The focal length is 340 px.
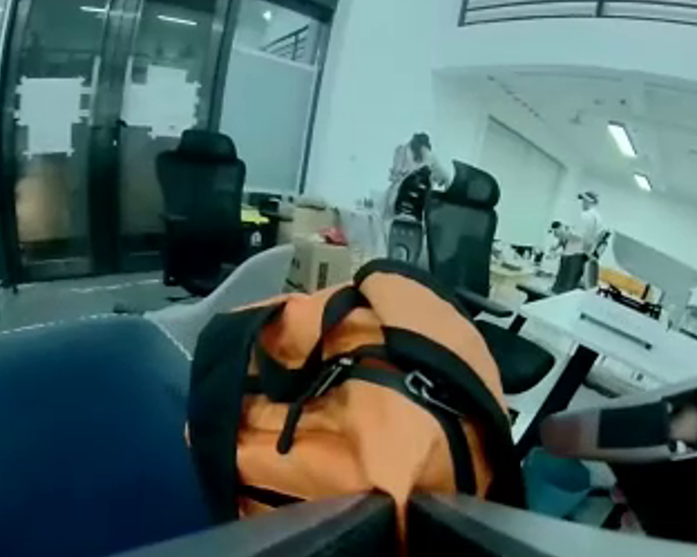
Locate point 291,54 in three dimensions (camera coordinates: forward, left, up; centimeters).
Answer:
(283.4, 53.5, 195.8)

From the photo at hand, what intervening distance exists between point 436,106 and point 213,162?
2.57 metres

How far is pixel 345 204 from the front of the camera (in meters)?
3.11

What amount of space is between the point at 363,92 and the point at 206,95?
1.28 m

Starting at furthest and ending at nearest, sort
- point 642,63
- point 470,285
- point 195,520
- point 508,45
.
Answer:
point 508,45 → point 642,63 → point 470,285 → point 195,520

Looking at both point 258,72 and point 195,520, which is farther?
point 258,72

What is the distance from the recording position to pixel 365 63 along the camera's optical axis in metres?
2.84

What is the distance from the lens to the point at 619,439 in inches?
4.52

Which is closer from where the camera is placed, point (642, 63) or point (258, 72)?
point (642, 63)

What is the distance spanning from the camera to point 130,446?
31.7cm

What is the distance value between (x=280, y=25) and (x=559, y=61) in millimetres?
2304

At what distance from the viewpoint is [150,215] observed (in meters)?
2.53

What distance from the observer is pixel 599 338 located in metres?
0.73

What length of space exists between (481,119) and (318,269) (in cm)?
291.1

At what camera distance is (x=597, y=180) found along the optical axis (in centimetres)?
450.6

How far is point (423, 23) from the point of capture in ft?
9.84

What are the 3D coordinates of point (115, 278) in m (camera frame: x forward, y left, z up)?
(2.435, 1.778, 0.048)

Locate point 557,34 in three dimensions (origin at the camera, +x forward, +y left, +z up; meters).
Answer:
(2.278, -1.614, 2.103)

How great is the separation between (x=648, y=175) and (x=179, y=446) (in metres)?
5.92

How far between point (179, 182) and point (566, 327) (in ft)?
5.83

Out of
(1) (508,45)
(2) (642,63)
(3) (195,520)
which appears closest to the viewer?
(3) (195,520)

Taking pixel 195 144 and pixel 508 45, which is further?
pixel 508 45

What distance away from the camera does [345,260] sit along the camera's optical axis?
263.8 cm
